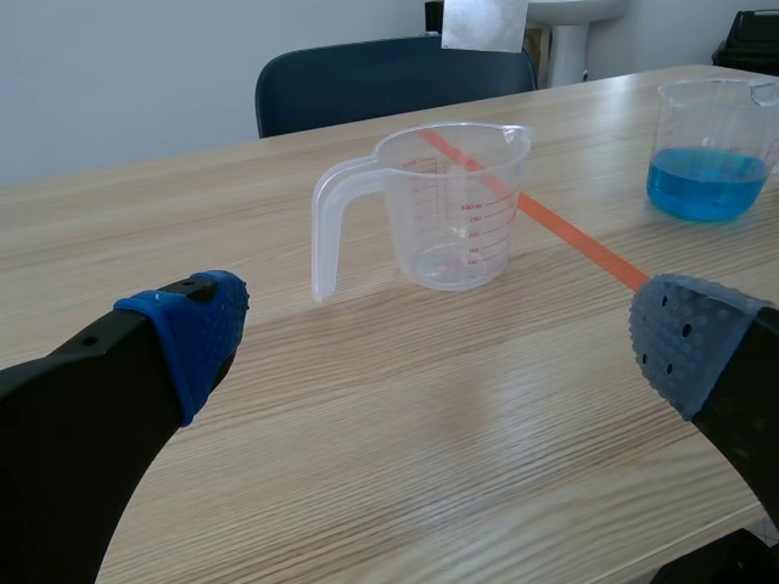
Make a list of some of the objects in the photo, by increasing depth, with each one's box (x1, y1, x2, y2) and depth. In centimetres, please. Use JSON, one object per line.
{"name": "clear plastic measuring cup", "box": [313, 123, 531, 301], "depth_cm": 25.9}
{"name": "orange tape strip", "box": [419, 130, 649, 291], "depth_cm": 32.5}
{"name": "clear plastic measuring cup", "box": [648, 79, 779, 220], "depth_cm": 32.7}
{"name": "blue liquid", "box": [646, 147, 769, 220], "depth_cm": 35.0}
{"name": "dark blue chair", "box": [256, 35, 537, 137], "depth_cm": 72.8}

